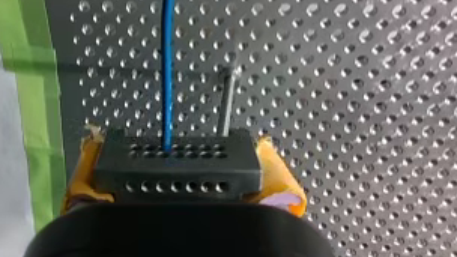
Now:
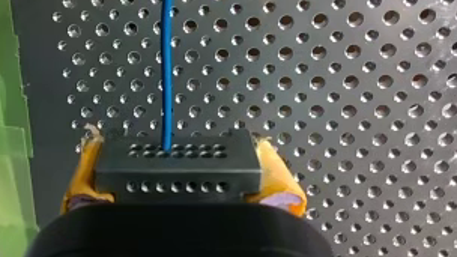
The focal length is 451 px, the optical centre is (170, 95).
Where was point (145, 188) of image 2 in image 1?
moved
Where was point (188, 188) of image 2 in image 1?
moved
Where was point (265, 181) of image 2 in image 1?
on the gripper
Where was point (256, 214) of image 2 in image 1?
on the gripper
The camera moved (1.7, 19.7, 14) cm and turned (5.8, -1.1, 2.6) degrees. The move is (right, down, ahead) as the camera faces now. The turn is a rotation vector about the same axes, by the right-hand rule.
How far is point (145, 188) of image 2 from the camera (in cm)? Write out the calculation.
Match in image 1: it moved, so can't triangulate
Depth ≈ 11.0 cm
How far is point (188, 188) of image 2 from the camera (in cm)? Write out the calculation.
Match in image 1: it moved, so can't triangulate
Depth ≈ 11.0 cm
